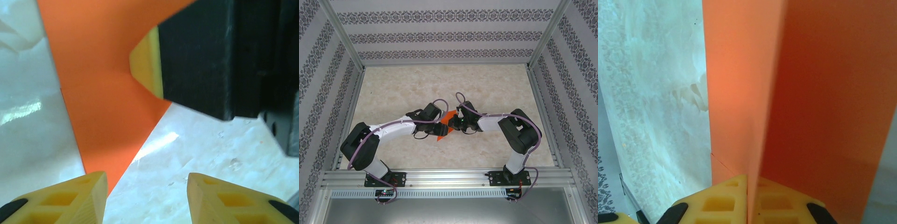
The distance from the fingertips to the paper at (817, 93) is 56 mm.
